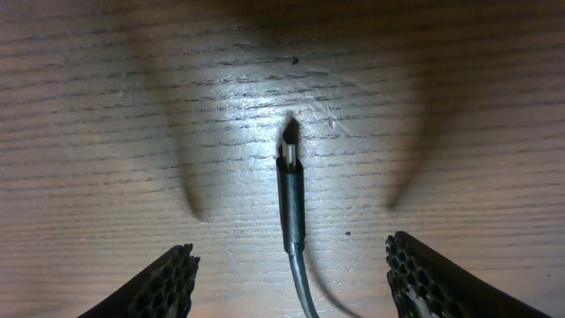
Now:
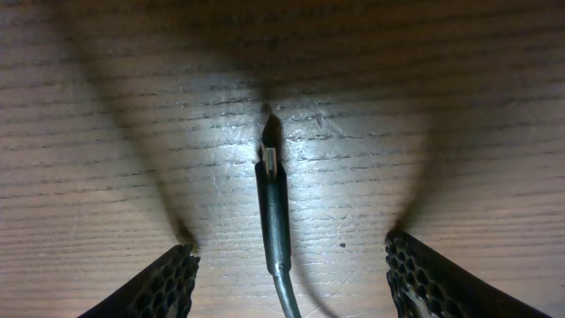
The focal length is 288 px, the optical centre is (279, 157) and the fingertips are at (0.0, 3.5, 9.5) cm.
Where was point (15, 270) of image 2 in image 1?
[57, 254]
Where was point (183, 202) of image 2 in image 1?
[211, 192]
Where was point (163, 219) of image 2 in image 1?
[192, 207]
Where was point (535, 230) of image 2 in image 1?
[518, 221]
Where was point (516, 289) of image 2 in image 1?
[507, 279]
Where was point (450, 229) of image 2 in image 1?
[443, 219]
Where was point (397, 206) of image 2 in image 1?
[396, 197]
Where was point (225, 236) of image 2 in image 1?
[244, 224]
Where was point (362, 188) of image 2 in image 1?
[365, 181]
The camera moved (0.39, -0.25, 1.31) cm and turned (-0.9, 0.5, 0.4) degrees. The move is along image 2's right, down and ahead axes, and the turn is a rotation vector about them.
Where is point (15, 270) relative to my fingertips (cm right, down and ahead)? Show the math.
In image 1: (57, 254)
Lens distortion: small
Without the rotation = (57, 254) rotated by (0.9, -0.5, -0.4) degrees = (55, 251)
Shift in x = 55 − 15 = 40 px
Pixels from centre = 55 − 279 = -224 px
Depth = (focal length × move right − pixels from centre × move ahead) ÷ shift = (288 × 0.39 − (-224) × 1.31) ÷ 40 = (112.32 − (-293.44)) ÷ 40 = 405.76 ÷ 40 = 10.1 cm
Right of the camera = (x − centre x) × depth ÷ focal length = (15 − 279) × 10.1 ÷ 288 = -9.3 cm
Down from the camera = (y − centre y) × depth ÷ focal length = (270 − 157) × 10.1 ÷ 288 = 4.0 cm
Offset = (right, down, depth) − fingertips = (-9.3, 4.0, 10.1) − (0.0, 3.5, 9.5) = (-9.3, 0.5, 0.6) cm
Is that point where the fingertips would close? no
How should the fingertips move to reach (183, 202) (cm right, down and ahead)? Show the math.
In image 1: (211, 192)
Lens distortion: small
Without the rotation = (211, 192) rotated by (0.9, -0.5, -0.4) degrees = (209, 188)
Shift in x = 209 − 183 = 26 px
Pixels from centre = 209 − 279 = -70 px
Depth = (focal length × move right − pixels from centre × move ahead) ÷ shift = (288 × 0.39 − (-70) × 1.31) ÷ 26 = (112.32 − (-91.7)) ÷ 26 = 204.02 ÷ 26 = 7.8 cm
Right of the camera = (x − centre x) × depth ÷ focal length = (183 − 279) × 7.8 ÷ 288 = -2.6 cm
Down from the camera = (y − centre y) × depth ÷ focal length = (202 − 157) × 7.8 ÷ 288 = 1.2 cm
Offset = (right, down, depth) − fingertips = (-2.6, 1.2, 7.8) − (0.0, 3.5, 9.5) = (-2.6, -2.3, -1.7) cm
Is that point where the fingertips would close? no
